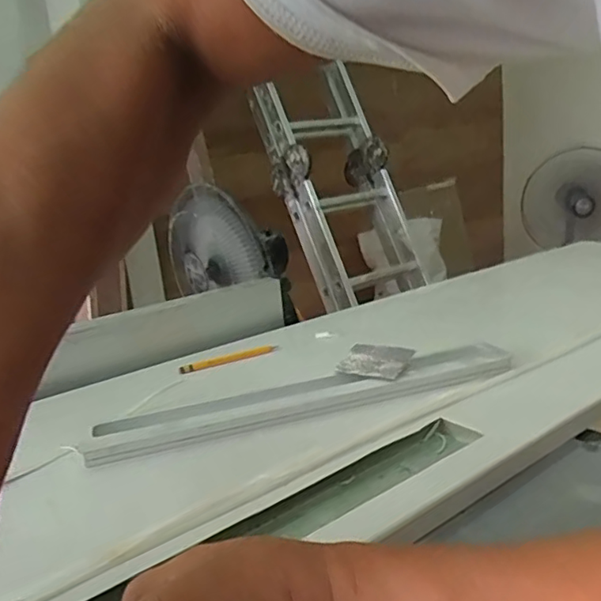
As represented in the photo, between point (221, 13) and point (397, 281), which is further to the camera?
point (397, 281)

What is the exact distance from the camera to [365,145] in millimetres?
1914

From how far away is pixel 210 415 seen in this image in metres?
0.490

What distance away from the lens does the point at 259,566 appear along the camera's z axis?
0.876ft

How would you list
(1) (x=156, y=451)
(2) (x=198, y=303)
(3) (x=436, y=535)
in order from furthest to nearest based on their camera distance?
(2) (x=198, y=303) > (1) (x=156, y=451) > (3) (x=436, y=535)

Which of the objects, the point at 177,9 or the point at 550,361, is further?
the point at 550,361

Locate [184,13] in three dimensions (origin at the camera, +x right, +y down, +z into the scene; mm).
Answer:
(-48, -119, 238)

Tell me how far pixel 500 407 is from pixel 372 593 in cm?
27.3

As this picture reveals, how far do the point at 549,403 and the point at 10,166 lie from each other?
444 millimetres

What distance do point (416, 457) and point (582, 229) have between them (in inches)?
95.35

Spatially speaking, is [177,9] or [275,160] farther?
[275,160]

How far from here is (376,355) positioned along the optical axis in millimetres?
556

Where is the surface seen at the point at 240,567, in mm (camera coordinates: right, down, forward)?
(-28, 124, 266)

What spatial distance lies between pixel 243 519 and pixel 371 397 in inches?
6.79

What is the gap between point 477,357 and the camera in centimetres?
55.6

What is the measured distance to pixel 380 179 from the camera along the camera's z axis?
195.4cm

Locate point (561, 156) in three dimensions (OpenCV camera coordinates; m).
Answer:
(1.129, -0.625, 2.492)

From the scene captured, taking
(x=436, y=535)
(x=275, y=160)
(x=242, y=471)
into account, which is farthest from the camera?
(x=275, y=160)

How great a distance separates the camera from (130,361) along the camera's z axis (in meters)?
0.664

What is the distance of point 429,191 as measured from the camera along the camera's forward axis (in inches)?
108.29

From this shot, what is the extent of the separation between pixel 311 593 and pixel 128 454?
241 mm

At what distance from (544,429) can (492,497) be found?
0.266 ft

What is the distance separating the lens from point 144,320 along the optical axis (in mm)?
666
